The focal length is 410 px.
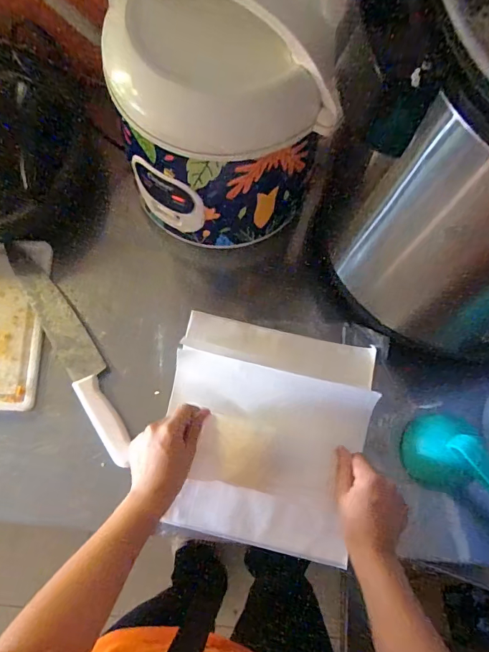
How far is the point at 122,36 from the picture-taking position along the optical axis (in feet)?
1.436

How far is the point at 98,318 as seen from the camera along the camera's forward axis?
0.562 metres

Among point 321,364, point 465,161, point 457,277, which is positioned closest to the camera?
point 465,161

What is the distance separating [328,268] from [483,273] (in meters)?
0.173

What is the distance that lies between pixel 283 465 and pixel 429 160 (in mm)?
343

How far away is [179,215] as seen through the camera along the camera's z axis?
53.9 centimetres

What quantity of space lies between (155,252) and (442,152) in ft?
1.260

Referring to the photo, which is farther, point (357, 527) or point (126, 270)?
point (126, 270)

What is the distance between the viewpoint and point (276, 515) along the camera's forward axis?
47.5cm

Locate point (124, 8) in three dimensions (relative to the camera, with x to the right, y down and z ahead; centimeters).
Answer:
(-11.8, -29.5, 43.1)

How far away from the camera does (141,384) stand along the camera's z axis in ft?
1.752

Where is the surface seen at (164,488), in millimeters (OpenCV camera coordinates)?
(-88, 179, 422)

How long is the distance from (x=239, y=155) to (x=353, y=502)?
1.242 feet

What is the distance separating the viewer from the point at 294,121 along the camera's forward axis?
1.465 feet

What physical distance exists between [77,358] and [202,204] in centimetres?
24.9

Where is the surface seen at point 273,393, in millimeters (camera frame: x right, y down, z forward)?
(34, 87, 508)

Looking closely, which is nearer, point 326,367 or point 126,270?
point 326,367

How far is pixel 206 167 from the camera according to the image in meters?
0.450

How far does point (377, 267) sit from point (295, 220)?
0.401 feet

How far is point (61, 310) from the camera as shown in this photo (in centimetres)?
54.8

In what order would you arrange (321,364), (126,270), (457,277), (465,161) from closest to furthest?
(465,161), (457,277), (321,364), (126,270)

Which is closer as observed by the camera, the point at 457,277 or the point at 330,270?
the point at 457,277

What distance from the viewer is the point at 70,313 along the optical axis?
0.551 m
